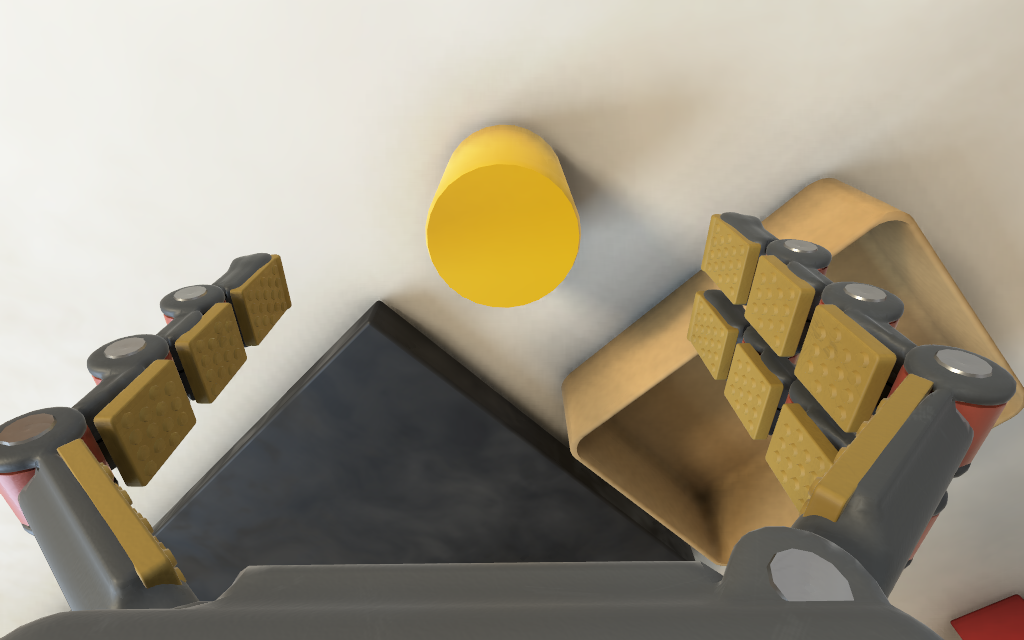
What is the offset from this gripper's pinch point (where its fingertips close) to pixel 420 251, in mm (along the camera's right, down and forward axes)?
(-36, -18, 72)

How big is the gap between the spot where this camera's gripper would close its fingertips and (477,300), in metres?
0.016

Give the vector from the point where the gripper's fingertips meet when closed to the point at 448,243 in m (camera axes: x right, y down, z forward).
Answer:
(-0.015, -0.012, 0.003)

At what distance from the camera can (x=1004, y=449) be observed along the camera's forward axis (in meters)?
0.305

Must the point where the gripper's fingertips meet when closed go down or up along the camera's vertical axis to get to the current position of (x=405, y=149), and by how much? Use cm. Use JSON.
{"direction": "up", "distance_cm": 5.8}

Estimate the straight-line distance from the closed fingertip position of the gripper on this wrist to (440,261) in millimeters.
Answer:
20

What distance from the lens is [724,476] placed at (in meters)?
0.310

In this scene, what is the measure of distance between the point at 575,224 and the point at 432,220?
4.6 cm

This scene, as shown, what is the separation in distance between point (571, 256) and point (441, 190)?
4.8 cm

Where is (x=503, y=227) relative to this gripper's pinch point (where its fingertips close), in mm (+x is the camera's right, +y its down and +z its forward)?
(3, -17, 0)

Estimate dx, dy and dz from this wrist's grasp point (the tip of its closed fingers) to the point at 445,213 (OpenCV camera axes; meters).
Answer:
(-0.015, -0.021, -0.002)

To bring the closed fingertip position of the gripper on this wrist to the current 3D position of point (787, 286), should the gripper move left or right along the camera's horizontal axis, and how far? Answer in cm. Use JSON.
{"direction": "right", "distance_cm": 6.9}

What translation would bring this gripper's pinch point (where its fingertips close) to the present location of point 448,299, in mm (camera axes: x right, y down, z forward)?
(-25, 4, 84)

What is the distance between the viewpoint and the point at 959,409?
0.083 meters

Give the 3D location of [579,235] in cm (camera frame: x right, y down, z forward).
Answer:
(2.2, -2.8, 17.0)

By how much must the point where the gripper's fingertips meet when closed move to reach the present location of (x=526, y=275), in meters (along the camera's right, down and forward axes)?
(0.011, -0.002, 0.009)

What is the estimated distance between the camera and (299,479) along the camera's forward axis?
11.11 inches

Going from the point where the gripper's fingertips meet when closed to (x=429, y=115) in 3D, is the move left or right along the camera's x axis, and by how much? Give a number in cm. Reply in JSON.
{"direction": "left", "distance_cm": 2.8}

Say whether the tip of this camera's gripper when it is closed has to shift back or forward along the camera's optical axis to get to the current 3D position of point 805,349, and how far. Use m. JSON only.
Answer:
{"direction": "back", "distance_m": 0.057}

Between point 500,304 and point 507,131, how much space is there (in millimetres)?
69
